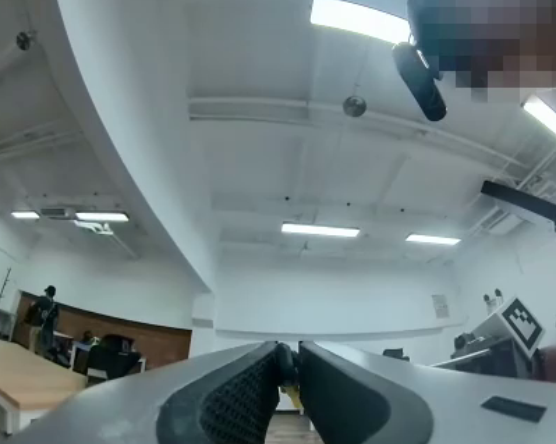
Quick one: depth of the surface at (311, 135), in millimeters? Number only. 2432
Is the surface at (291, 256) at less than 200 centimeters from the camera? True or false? false
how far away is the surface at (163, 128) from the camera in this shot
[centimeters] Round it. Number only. 180
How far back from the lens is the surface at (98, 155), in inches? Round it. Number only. 48
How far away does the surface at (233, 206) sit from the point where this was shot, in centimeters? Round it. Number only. 348
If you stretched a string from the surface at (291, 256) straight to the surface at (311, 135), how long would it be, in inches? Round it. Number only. 104
